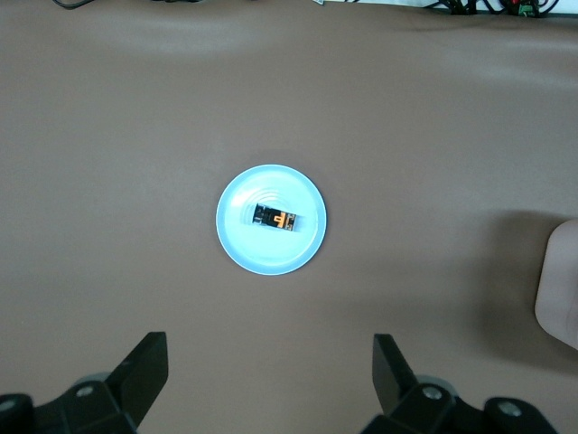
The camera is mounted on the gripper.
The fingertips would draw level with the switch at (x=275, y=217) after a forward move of 0.407 m.
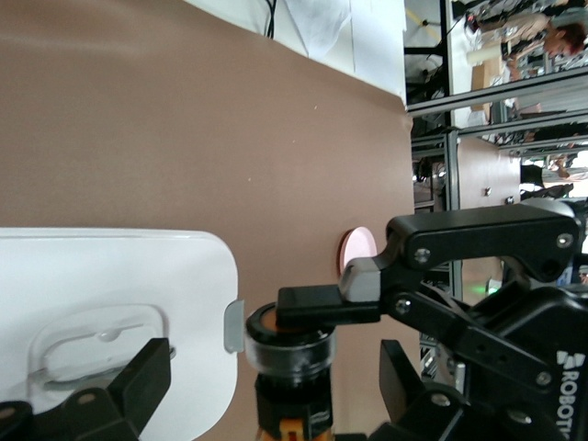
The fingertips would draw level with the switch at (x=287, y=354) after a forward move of 0.011 m.
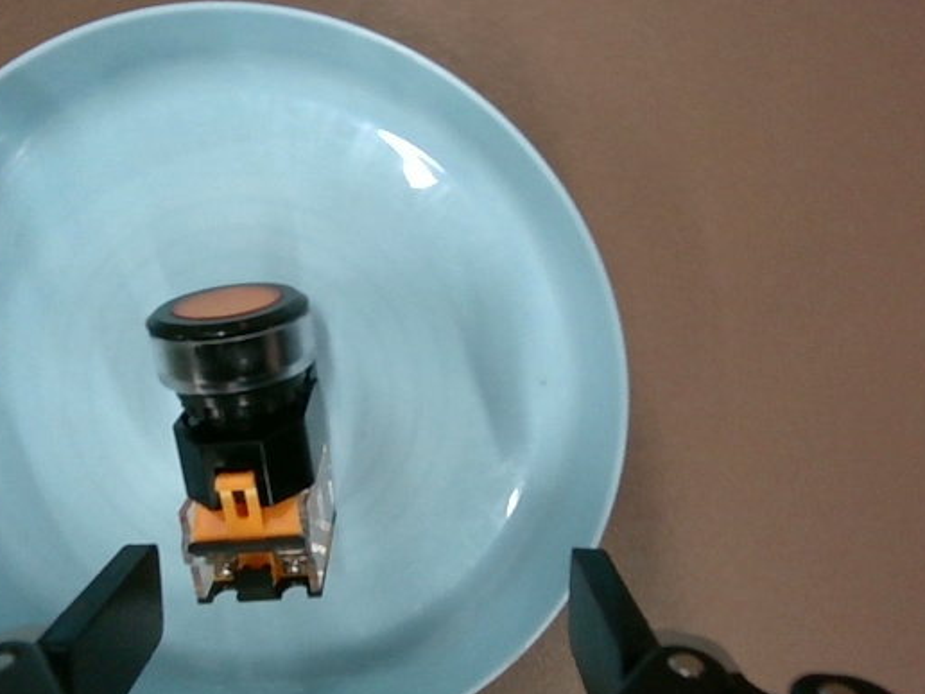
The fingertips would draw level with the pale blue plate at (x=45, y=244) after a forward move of 0.017 m.
